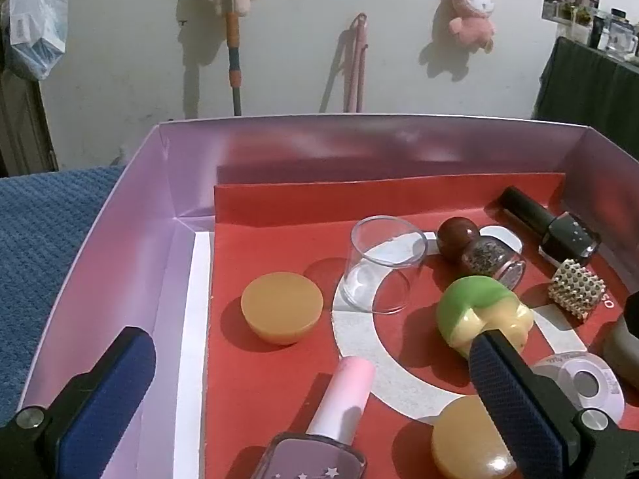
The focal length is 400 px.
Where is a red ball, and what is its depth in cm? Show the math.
Position in the image: (456, 231)
Opposite edges: (440, 254), (469, 219)
Size in pixels = √((469 - 440)² + (254 - 219)²) = 45 px
Real size ≈ 2.6 cm
Depth = focal length × real size / size in pixels = 400 × 2.6 / 45 = 23.1 cm
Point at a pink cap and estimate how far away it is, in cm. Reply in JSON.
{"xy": [336, 418], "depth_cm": 13.3}
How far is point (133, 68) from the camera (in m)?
1.137
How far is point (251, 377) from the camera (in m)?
0.166
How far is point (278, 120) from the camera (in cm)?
23.1
